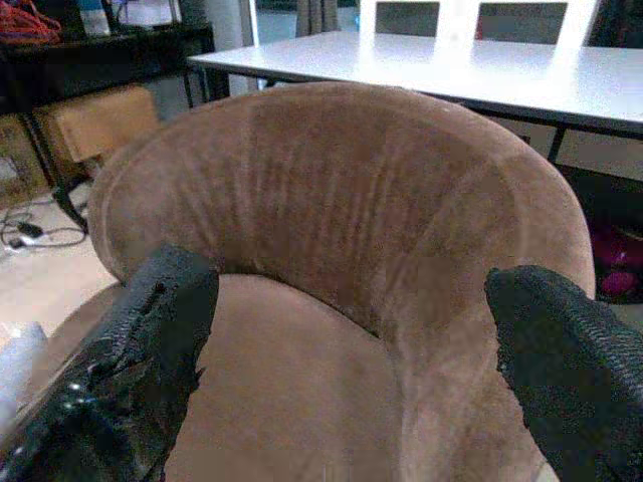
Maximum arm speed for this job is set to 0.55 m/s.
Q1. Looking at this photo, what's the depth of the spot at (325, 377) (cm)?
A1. approx. 60.7cm

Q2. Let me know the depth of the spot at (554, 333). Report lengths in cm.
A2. approx. 7.7cm

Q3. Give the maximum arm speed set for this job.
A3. 0.55 m/s

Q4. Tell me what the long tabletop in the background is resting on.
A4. Dark, thin legs

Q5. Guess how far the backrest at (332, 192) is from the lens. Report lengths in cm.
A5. approx. 68.0cm

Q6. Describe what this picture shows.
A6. A brown upholstered chair with a curved back sits in front of a long white-topped table, with two dark gripper fingers in the foreground.

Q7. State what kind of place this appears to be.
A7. It appears to be an indoor workspace or office-like room with tables and a light-coloured floor.

